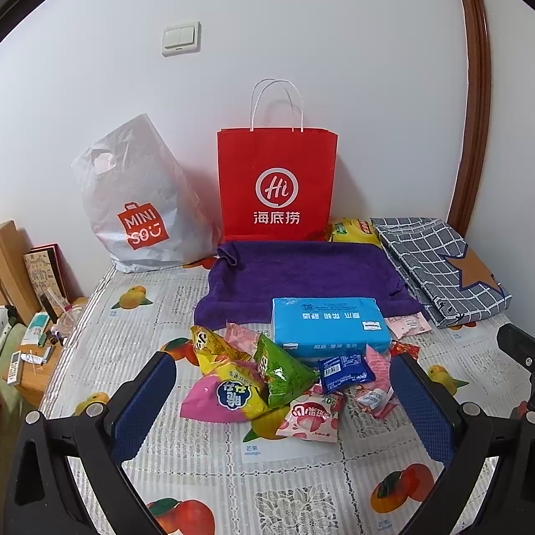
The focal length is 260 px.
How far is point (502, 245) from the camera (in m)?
0.525
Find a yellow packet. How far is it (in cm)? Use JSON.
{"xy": [353, 230], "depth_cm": 59.2}
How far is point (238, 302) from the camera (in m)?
0.425
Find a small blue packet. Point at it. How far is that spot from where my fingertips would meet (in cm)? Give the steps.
Where the fingertips would meet: at (282, 348), depth ≈ 13.1 cm
Small blue packet: at (345, 369), depth ≈ 28.3 cm
Ahead = object depth - fingertip depth = 28.3 - 13.1 = 15.2 cm
Right of the fingertips ≈ 7.2 cm
Down from the fingertips ≈ 6.9 cm
Straight-line distance = √(ahead² + right² + down²) = √(15.2² + 7.2² + 6.9²) = 18.2 cm
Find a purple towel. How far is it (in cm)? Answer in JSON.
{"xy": [305, 270], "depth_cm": 52.1}
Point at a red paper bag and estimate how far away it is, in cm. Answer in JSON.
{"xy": [278, 182], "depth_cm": 48.0}
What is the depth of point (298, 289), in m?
0.474
